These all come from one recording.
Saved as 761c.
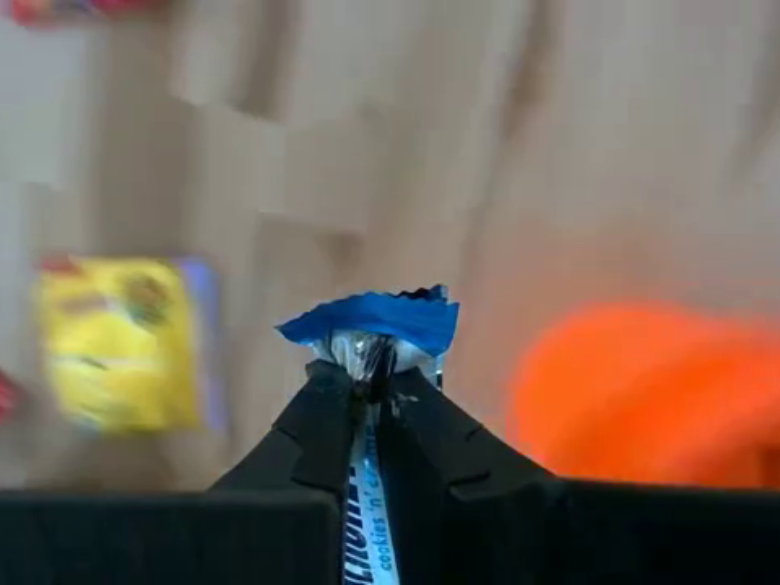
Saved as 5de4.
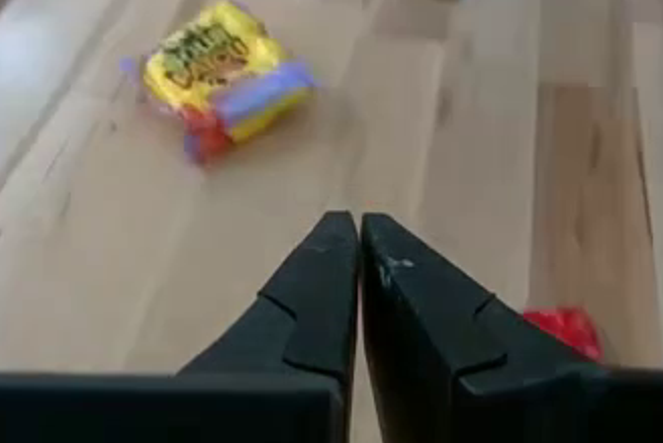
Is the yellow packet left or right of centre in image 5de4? left
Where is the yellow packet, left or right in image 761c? left
